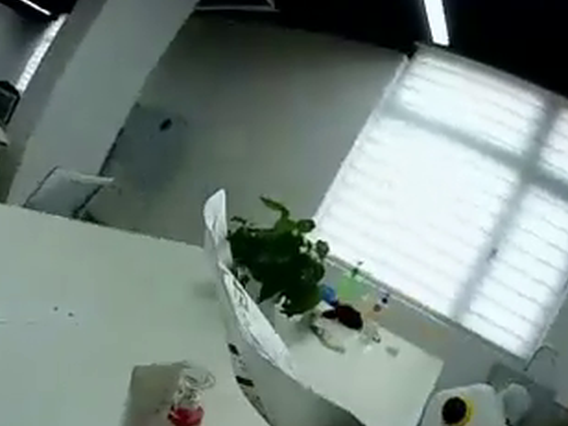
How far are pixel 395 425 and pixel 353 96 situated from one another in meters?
2.551

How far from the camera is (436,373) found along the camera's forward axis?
148.9 centimetres

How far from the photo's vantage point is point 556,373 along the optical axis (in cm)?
186.2

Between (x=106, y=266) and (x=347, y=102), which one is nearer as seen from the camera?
(x=106, y=266)

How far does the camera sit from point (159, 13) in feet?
9.091

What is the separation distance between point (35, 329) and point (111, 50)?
8.831 ft

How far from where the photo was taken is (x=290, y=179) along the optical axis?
2927 millimetres

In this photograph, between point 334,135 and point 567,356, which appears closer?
point 567,356

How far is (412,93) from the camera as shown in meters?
2.768

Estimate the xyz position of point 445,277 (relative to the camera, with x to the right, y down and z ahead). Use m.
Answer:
(1.054, 0.408, 2.377)

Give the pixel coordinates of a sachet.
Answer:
(268,367)

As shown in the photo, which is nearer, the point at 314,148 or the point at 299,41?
the point at 314,148

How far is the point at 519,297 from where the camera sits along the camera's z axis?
7.027 feet

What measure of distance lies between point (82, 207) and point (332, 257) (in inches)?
68.36

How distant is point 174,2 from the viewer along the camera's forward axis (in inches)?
110.95

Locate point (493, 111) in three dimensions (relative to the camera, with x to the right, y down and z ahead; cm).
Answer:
(147.7, -79.3, 248.9)

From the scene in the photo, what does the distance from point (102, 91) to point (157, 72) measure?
1.204 m

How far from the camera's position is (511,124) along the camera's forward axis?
2411mm
